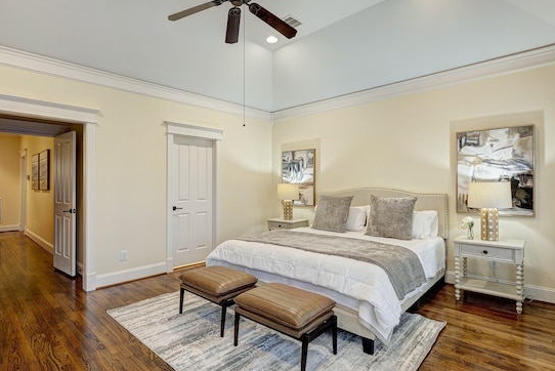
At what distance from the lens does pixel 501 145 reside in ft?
11.4

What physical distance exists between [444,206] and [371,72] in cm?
214

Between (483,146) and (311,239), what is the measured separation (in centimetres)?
237

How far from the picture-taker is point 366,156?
4803mm

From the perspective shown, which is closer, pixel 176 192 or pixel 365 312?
pixel 365 312

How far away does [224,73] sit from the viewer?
493cm

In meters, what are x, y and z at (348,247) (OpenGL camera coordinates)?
(0.73, -0.63, -3.11)

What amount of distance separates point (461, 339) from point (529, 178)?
6.59 ft

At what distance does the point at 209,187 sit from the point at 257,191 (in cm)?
103

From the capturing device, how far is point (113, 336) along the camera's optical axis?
2.79 metres

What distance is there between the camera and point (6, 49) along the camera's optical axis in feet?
11.5

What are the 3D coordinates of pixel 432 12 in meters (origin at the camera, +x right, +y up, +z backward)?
(1.72, 1.91, -3.33)

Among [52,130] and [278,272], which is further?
[52,130]

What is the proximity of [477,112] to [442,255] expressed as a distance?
72.7 inches

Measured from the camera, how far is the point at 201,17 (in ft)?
12.8

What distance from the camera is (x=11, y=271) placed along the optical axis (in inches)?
194

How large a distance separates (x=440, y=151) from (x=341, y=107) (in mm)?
1791

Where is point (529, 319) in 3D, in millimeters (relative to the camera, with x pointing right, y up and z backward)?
(2478, -1310, -2866)

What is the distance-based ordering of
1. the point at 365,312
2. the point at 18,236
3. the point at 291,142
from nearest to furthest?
the point at 365,312, the point at 291,142, the point at 18,236

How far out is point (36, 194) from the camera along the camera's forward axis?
7.49 meters

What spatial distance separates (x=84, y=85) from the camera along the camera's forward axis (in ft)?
13.2

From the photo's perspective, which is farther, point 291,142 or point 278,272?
point 291,142

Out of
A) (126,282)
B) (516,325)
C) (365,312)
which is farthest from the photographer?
(126,282)
